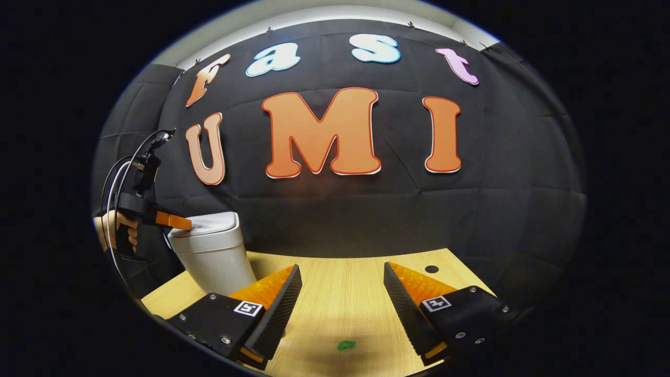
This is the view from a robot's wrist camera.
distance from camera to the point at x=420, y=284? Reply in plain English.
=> Its depth is about 9.1 cm.
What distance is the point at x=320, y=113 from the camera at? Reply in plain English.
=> The point at x=320, y=113 sits about 46.5 cm away.
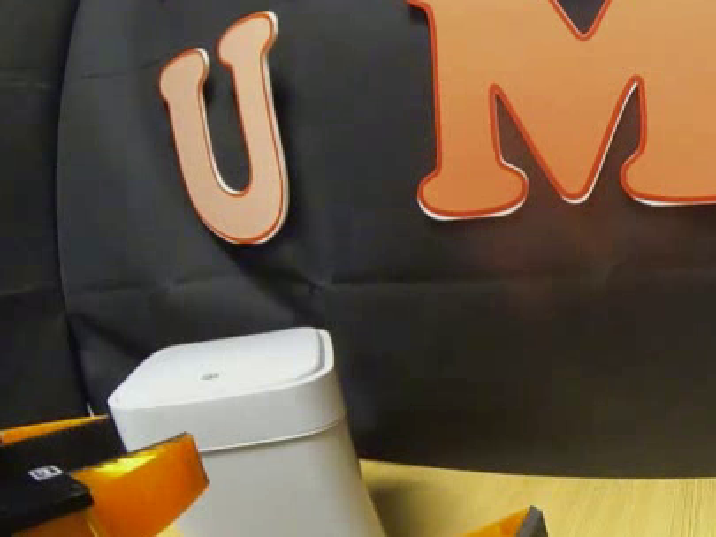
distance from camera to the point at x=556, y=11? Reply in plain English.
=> Its depth is about 48.1 cm.
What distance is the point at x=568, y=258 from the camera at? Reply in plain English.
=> The point at x=568, y=258 sits about 52.3 cm away.
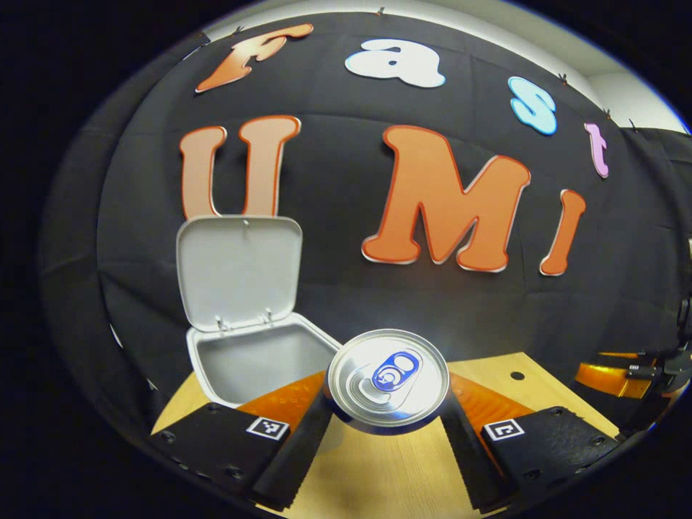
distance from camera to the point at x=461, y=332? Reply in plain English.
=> Its depth is about 55.4 cm.
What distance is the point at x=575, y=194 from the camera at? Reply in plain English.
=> The point at x=575, y=194 sits about 38.2 cm away.
